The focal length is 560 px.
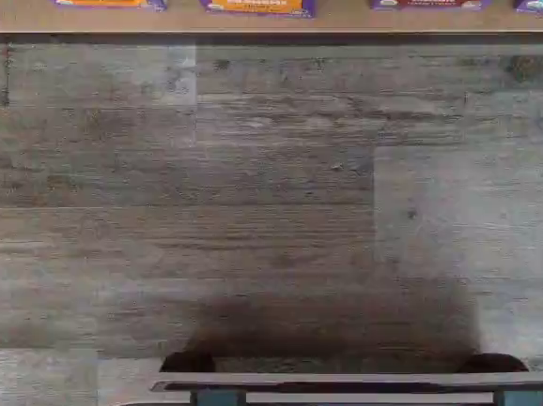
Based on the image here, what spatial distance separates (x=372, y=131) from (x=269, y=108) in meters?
0.15

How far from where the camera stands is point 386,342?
2.567 feet

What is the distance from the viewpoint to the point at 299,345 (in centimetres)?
78.8

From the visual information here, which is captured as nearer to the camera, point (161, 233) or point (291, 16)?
point (291, 16)

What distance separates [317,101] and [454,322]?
0.36m

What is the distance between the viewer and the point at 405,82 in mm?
787

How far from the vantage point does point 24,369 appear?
0.81 m

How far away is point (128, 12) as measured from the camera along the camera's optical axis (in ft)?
2.39

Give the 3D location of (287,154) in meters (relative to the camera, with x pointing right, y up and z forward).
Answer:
(0.023, 0.068, 0.792)

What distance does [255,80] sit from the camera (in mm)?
796

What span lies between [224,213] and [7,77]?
36.0cm

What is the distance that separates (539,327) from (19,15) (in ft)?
2.64

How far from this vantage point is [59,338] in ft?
2.64

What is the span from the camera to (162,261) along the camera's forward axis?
2.617 feet

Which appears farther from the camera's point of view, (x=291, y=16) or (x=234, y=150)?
(x=234, y=150)

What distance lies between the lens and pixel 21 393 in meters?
0.81

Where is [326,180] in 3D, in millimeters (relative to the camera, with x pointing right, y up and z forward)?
(77, 31, 789)

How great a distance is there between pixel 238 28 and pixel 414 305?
0.44 meters

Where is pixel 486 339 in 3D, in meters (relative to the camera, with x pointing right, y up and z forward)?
(0.296, -0.189, 0.777)

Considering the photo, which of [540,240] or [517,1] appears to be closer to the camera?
[517,1]

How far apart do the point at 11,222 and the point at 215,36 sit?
0.39 m
